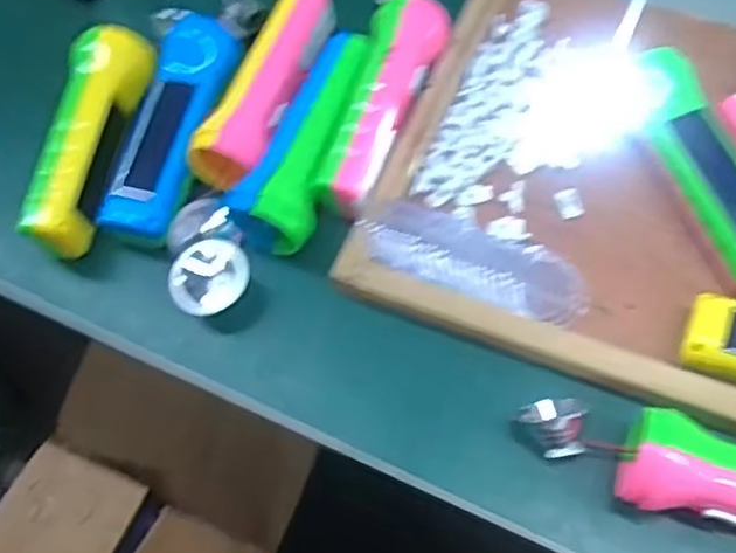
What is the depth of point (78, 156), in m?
0.466
